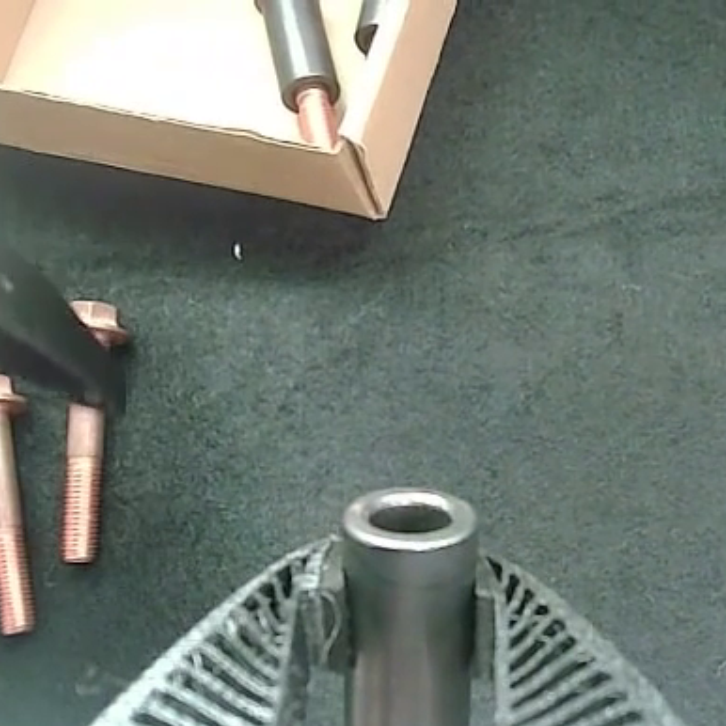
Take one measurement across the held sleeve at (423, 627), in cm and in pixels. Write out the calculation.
Real span ~ 1.8 cm
Endpoints: (350, 627), (474, 627)
Span in the image = 474 - 350 = 124 px
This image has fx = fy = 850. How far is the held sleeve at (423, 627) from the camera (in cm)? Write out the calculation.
Depth = focal length * real span / span in the image = 850 * 1.8 / 124 = 12.3 cm
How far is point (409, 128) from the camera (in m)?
0.26
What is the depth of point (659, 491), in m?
0.23
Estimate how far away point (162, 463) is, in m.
0.25
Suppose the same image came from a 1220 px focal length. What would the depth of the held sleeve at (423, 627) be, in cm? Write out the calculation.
Depth = focal length * real span / span in the image = 1220 * 1.8 / 124 = 17.7 cm
